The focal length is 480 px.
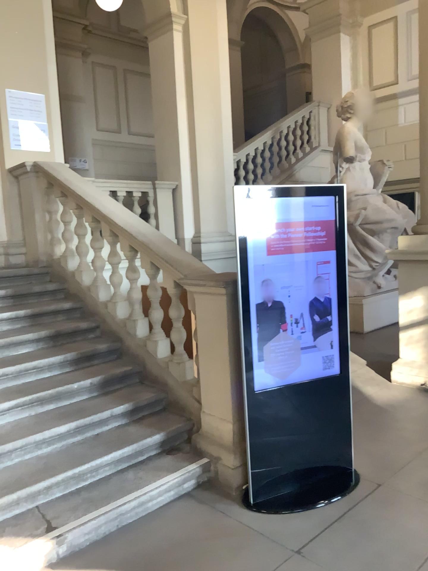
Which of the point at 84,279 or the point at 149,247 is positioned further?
the point at 84,279

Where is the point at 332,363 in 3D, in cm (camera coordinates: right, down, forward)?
(75, 53, 300)

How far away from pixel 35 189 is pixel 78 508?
3.43 metres

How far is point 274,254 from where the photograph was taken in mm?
2750

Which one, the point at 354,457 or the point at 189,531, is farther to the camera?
the point at 354,457

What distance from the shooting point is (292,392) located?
9.39 ft

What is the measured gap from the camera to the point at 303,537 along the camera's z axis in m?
2.42

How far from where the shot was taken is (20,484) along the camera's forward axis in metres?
2.59

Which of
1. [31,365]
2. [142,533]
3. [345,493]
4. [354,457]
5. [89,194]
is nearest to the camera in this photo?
[142,533]

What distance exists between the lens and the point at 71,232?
4.56 meters

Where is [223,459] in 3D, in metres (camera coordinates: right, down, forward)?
(0.06, 1.12, 2.95)

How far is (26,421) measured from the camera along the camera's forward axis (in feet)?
9.86

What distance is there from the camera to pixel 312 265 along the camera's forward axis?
2873mm

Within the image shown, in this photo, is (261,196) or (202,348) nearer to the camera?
(261,196)

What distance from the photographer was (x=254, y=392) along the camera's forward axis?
2732 mm

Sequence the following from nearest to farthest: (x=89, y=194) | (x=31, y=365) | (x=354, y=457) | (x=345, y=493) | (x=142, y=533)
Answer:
1. (x=142, y=533)
2. (x=345, y=493)
3. (x=354, y=457)
4. (x=31, y=365)
5. (x=89, y=194)

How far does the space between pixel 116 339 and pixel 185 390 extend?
94cm

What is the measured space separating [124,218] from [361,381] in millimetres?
2802

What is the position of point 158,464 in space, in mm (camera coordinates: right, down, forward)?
(-344, 1158, 2988)

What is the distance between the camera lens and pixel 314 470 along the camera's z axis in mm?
2936

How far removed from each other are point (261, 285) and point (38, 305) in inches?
94.3

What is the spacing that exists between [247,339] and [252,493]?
86 centimetres

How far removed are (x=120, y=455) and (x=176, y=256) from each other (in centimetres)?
133
